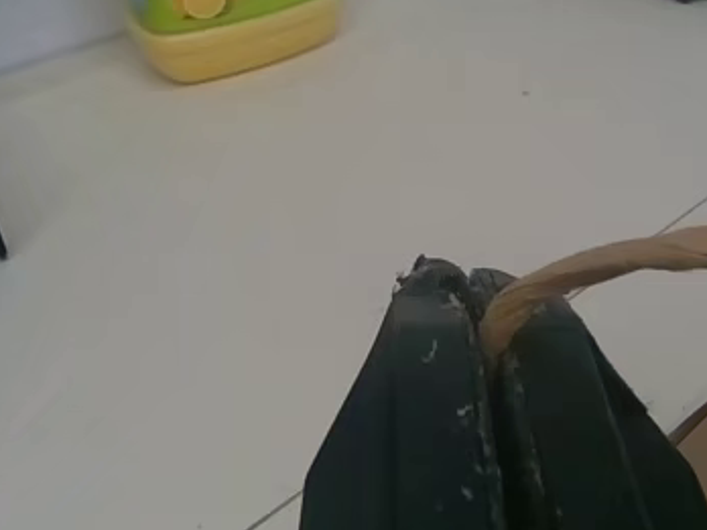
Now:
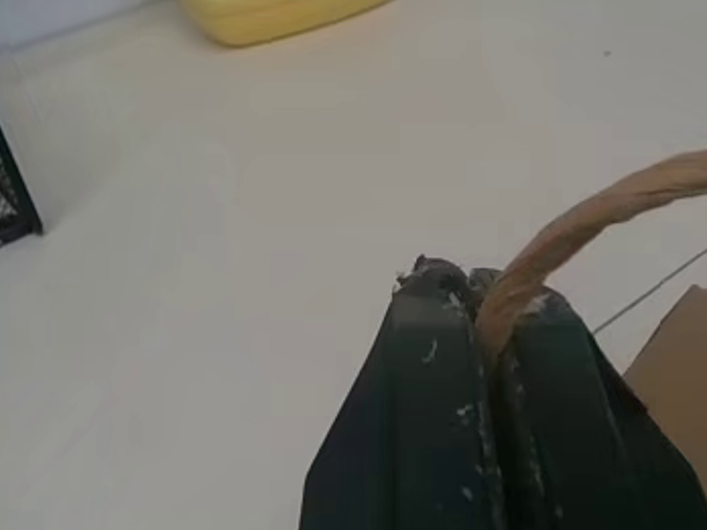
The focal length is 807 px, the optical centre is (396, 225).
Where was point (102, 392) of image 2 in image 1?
[69, 401]
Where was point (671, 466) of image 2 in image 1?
on the gripper
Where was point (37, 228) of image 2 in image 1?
[1, 253]
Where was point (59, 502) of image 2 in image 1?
[34, 499]
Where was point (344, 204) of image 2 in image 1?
[288, 229]
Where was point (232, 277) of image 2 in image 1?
[187, 296]
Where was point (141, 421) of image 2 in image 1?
[106, 426]
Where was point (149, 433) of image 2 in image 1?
[114, 436]
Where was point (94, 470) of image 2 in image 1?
[65, 469]
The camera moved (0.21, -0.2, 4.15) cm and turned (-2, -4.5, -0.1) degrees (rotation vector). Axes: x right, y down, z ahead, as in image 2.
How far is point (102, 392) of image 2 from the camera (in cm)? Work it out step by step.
In image 1: (69, 401)
Lens distortion: small
Corrected for the turn = (69, 401) rotated by (2, 4.5, 0.1) degrees = (142, 367)
Disparity in x = 142 - 102 = 40 px
Pixels from centre = 142 - 396 = -254 px
Depth = (focal length * move right - pixels from centre * move ahead) / disparity = (807 * 0.21 - (-254) * 4.15) / 40 = (169.47 - (-1054.1)) / 40 = 1223.57 / 40 = 30.6 cm
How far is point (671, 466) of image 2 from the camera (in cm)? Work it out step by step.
In image 1: it moves with the camera, so can't triangulate
Depth by eye ~ 6.4 cm
